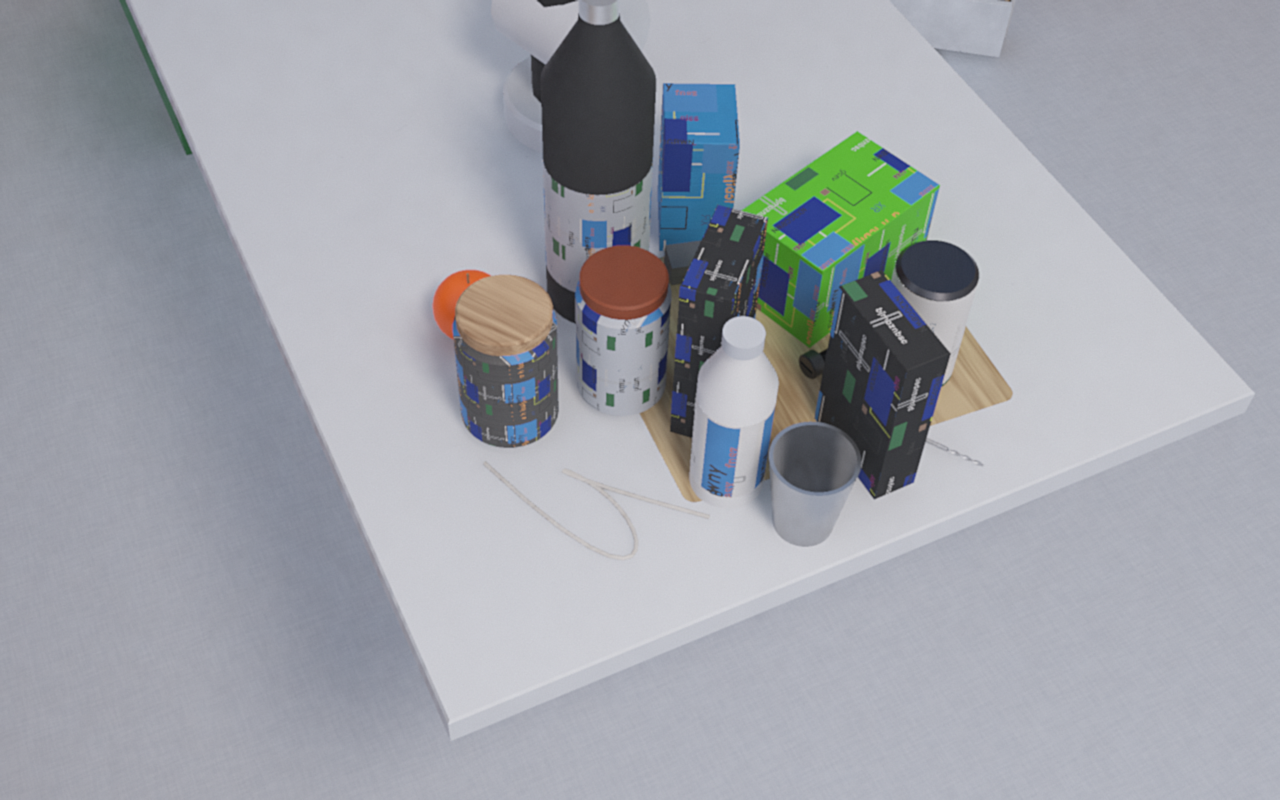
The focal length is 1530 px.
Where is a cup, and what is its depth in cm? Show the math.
Location: (810, 470)
Edges: (815, 422), (815, 545)
Size in pixels = 545 - 422 = 123 px
Actual size ≈ 9.5 cm
Distance = focal length · actual size / size in pixels = 1530 · 9.5 / 123 = 118.2 cm
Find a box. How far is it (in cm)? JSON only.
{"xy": [714, 300], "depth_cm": 110.6}
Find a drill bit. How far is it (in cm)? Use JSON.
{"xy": [953, 452], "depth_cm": 123.4}
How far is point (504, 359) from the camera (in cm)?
114.0
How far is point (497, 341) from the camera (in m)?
1.129
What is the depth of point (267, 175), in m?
1.418
